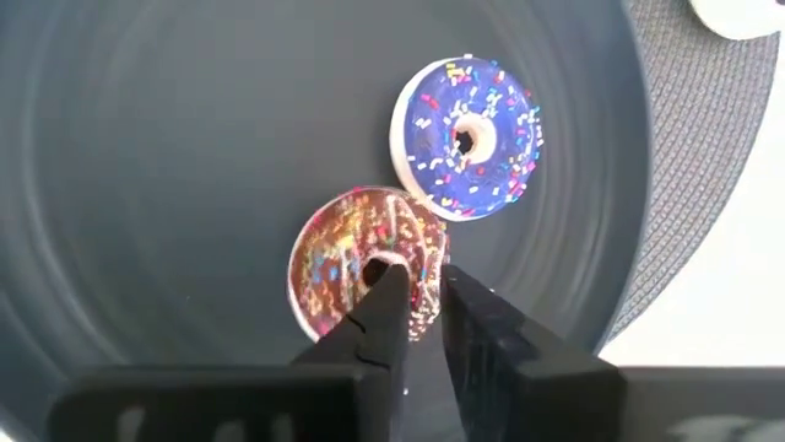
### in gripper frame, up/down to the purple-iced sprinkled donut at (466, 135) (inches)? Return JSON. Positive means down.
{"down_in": -1.5}

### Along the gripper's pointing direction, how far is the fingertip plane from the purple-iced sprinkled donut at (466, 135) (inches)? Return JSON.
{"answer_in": 0.9}

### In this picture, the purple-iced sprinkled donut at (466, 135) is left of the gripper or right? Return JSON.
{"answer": "right"}

